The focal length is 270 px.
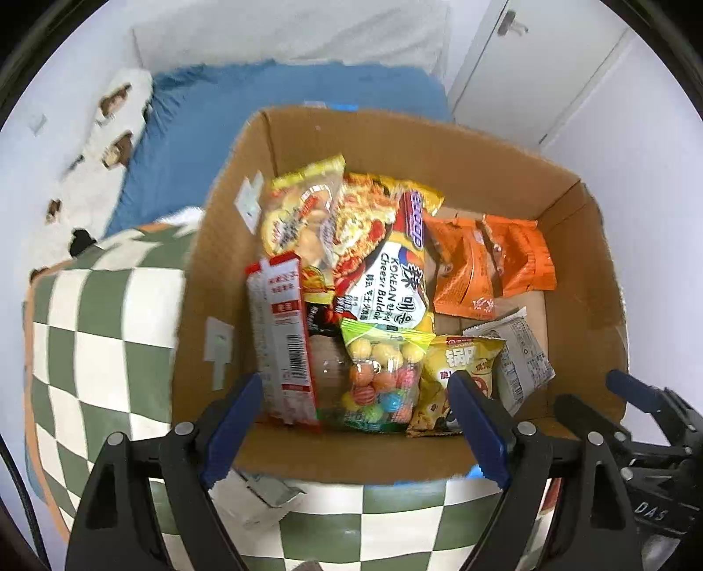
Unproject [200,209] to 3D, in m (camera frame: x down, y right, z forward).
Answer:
(-0.146, -0.254, 0.374)

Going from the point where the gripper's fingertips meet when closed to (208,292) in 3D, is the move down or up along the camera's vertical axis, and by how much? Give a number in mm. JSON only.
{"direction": "up", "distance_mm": 38}

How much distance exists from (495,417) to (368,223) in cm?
18.2

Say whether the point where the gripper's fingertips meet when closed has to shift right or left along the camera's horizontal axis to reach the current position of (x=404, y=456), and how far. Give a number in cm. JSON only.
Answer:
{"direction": "right", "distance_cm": 3.1}

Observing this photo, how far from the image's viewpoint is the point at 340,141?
8.10 inches

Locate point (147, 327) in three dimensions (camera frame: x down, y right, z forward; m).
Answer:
(0.027, -0.189, 0.192)

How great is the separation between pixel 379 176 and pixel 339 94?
2.861 feet

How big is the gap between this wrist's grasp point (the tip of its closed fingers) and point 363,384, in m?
0.068

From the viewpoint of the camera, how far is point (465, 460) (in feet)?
0.427

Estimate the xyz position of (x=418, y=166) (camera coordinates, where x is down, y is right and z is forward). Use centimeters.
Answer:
(-12.4, 6.0, 22.8)

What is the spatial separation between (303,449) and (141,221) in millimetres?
817

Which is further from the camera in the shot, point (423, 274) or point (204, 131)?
point (204, 131)

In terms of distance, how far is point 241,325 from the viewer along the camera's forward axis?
0.206 meters

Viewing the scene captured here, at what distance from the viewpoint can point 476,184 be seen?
23.8 cm

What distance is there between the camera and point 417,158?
0.218 m

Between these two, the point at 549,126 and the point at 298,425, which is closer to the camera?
the point at 298,425

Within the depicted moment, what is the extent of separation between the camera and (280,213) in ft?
0.723

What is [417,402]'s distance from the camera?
207 millimetres

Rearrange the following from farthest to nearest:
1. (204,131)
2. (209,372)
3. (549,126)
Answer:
1. (549,126)
2. (204,131)
3. (209,372)

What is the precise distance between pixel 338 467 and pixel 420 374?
109 millimetres

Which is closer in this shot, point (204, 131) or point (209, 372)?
point (209, 372)

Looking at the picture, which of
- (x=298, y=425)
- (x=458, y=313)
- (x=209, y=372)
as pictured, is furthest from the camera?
(x=458, y=313)

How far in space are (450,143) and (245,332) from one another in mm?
241

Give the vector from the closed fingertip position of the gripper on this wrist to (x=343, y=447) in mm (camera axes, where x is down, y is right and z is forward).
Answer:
(65, -7, 30)

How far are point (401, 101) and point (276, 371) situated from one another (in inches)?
41.80

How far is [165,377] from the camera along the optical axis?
190 mm

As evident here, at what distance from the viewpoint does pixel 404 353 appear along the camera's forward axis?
20.3 cm
